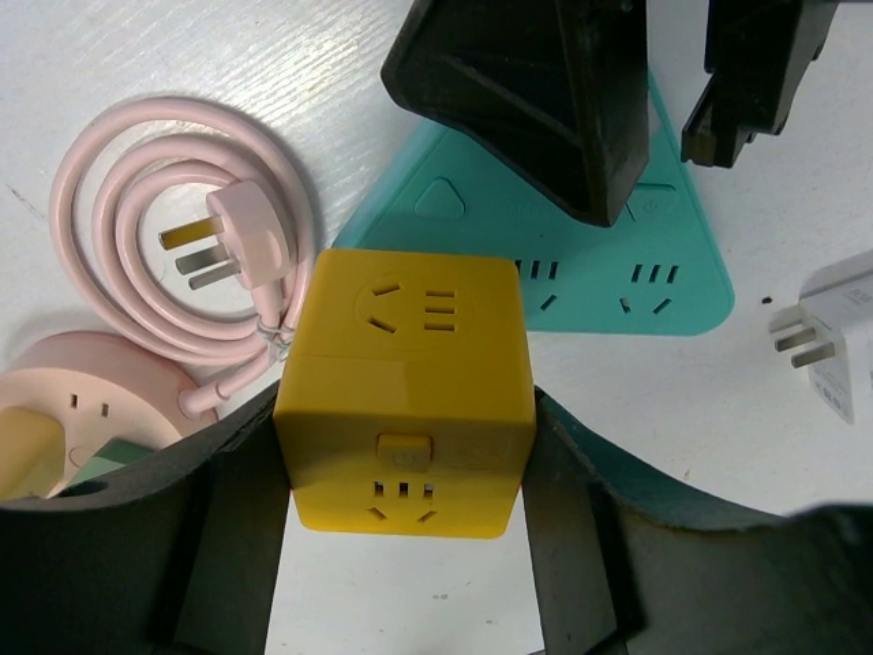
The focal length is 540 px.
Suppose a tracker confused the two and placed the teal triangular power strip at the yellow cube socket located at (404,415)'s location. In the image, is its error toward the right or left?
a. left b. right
a
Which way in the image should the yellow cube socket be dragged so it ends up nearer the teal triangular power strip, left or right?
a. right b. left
a
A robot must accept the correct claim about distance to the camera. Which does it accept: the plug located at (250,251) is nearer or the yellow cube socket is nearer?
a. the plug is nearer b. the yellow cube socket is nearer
b
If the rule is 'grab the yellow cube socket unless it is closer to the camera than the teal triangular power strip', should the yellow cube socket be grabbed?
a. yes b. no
b
